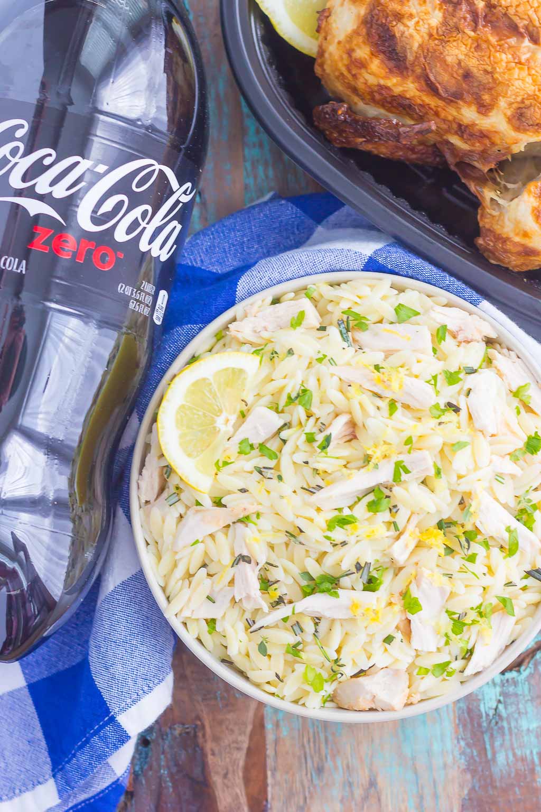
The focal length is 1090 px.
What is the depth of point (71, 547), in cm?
48.9
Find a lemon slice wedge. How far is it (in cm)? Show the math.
Pixel: (203, 414)
Edge pixels: (178, 474), (227, 352)
Size in the image = √((227 - 178)² + (474 - 352)²) = 131 px
Real size ≈ 5.7 cm
Distance from the camera = focal length × real size / size in the image = 1090 × 5.7 / 131 = 47.4 cm
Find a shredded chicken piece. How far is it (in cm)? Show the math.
Pixel: (323, 607)
Edge pixels: (251, 627), (376, 596)
Size in the image = √((376 - 251)² + (627 - 596)²) = 129 px
Real size ≈ 5.5 cm
Distance from the camera = focal length × real size / size in the image = 1090 × 5.5 / 129 = 46.5 cm
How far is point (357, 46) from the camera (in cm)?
48.3
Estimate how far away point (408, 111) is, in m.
0.496
